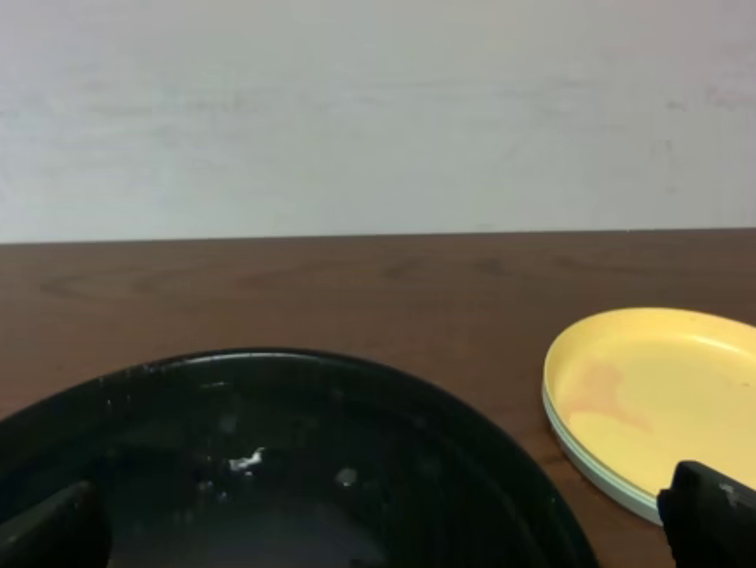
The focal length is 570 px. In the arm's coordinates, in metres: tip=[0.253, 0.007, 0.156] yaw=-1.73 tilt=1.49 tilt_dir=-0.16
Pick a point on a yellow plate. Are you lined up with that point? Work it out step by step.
Yellow plate: pixel (676, 385)
Where the gripper would land if lowered vertically: below the image
Gap right in the image ≈ 0.192 m
Gap up in the image ≈ 0.229 m
Image right, in the arm's axes = (cos(yaw), sin(yaw)) = (cos(-1.73), sin(-1.73)) = (-0.159, -0.987)
Image up, in the arm's axes = (-sin(yaw), cos(yaw)) = (0.987, -0.159)
Move = gap right · image right + gap up · image up = 0.192 · (-0.159, -0.987) + 0.229 · (0.987, -0.159) = (0.195, -0.226) m
Goal = tip + move = (0.253, 0.007) + (0.195, -0.226) = (0.448, -0.219) m
Length of the move = √(0.195² + (-0.226)²) = 0.298 m
Lined up (within 0.02 m)? 0.298 ≥ 0.02, so no
